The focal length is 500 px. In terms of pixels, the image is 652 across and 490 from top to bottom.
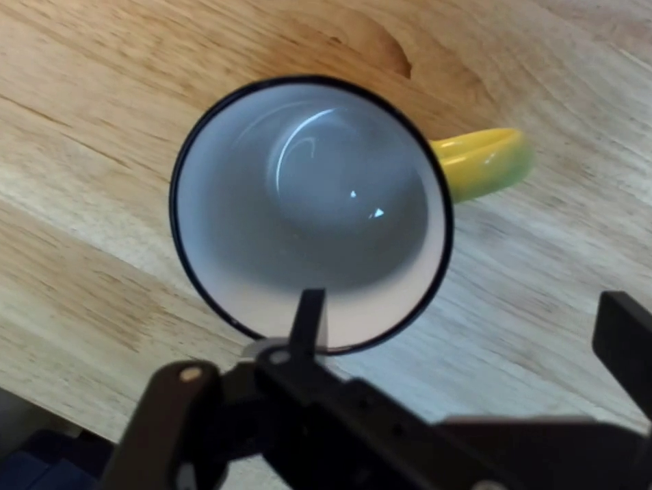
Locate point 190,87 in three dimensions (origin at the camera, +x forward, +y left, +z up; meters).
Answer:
(0.251, 0.065, 0.077)

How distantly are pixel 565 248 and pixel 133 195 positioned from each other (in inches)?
8.79

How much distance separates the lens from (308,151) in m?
0.237

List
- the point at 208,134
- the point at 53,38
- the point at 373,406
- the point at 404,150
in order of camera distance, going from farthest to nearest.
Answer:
the point at 53,38
the point at 404,150
the point at 208,134
the point at 373,406

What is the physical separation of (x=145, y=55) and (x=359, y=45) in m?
0.104

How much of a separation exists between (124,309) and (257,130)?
14.6cm

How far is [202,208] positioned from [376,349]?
0.128 metres

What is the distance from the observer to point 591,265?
236 millimetres

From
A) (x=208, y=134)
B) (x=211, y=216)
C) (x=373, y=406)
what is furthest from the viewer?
(x=211, y=216)

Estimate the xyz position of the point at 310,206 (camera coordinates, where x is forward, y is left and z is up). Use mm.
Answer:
(245, 7, 19)

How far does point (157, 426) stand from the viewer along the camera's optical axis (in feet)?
0.309

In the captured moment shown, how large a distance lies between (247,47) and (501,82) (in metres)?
0.119

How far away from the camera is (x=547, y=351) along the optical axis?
0.833 ft

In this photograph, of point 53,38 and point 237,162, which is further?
point 53,38

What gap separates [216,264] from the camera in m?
0.205

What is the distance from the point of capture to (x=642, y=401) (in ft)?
0.417

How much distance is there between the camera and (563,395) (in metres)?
0.259

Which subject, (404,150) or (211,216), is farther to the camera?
(404,150)

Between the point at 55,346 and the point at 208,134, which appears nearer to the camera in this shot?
the point at 208,134

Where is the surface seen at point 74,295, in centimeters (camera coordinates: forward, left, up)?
(30.4, 14.4, -2.9)

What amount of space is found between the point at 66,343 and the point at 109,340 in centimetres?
2.8

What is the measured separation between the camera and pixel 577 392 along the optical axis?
0.843ft

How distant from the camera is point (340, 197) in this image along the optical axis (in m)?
0.242
